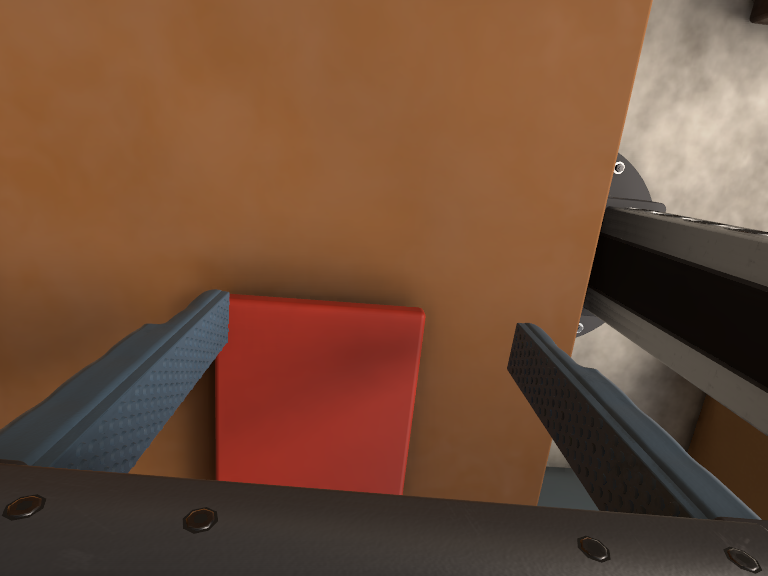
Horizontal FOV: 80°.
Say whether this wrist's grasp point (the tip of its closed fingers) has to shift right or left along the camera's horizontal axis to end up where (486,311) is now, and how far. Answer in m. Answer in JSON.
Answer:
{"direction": "right", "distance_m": 0.064}

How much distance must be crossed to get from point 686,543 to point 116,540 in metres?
0.085

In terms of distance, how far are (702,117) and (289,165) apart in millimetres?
1124

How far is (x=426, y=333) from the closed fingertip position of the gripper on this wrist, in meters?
0.066

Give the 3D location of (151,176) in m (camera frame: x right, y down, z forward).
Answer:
(-0.120, -0.058, 0.236)

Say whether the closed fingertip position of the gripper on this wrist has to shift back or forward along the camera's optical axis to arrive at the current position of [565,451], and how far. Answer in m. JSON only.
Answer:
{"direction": "back", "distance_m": 0.057}

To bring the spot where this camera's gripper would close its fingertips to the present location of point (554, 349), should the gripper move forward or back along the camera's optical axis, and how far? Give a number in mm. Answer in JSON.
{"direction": "back", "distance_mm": 29}

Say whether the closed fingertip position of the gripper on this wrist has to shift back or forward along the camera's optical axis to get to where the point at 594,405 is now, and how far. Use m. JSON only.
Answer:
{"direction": "back", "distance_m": 0.069}

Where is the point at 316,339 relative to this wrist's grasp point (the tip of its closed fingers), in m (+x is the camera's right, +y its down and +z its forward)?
(-0.031, 0.007, 0.033)

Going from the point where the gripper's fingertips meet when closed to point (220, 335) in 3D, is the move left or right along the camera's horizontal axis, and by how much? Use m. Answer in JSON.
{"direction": "left", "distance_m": 0.064}

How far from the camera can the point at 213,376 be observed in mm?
269

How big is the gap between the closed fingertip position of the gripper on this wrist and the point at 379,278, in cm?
5.5

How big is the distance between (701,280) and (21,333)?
751 mm

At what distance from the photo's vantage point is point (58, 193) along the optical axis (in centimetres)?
23.6

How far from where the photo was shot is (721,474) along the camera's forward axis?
1131 mm

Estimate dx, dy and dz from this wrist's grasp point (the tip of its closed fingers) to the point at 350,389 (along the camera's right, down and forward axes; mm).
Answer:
(-13, 36, 42)

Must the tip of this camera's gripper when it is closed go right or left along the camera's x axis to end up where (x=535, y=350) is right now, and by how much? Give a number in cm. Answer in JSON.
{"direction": "right", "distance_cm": 6.6}

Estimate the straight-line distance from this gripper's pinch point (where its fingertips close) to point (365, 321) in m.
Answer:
0.032

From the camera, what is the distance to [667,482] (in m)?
0.106

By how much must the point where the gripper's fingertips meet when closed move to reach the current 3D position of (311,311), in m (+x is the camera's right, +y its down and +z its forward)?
(-0.033, -0.008, 0.028)
